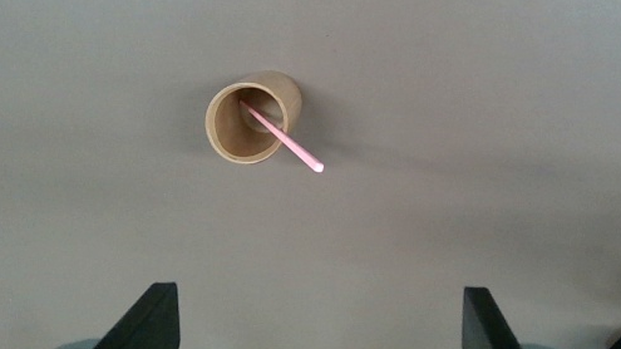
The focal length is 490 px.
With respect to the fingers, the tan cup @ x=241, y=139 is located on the left.
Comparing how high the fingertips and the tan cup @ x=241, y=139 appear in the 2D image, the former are lower.
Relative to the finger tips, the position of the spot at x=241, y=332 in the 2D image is lower.
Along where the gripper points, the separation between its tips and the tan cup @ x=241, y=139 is 38 cm.
